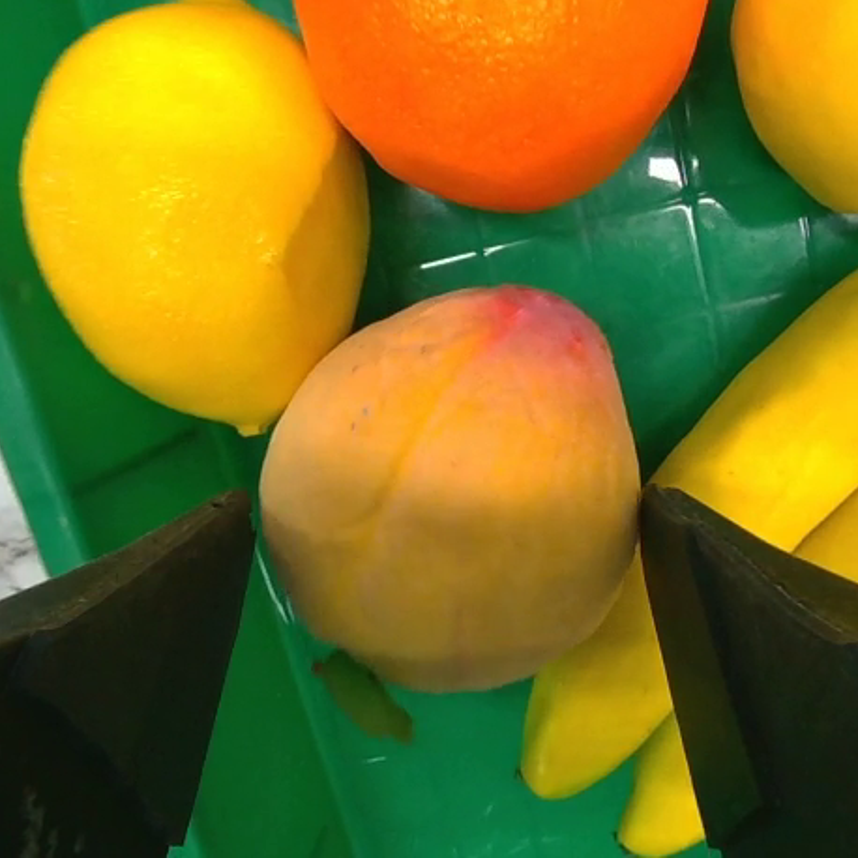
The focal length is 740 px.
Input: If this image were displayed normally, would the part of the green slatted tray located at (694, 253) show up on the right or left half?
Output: right
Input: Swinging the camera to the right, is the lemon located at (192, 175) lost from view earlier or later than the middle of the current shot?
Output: earlier
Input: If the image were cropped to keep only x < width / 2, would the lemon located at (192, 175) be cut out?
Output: no
